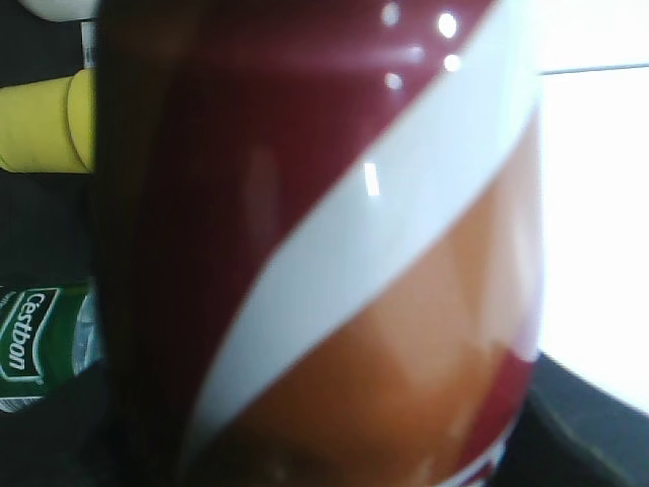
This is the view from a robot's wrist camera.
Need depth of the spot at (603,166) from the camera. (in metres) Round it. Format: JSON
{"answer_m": 0.44}
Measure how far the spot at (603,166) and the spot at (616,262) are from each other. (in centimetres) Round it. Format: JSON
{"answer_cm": 9}
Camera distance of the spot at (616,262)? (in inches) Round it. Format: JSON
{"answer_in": 18}
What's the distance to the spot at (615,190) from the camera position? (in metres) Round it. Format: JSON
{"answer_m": 0.44}
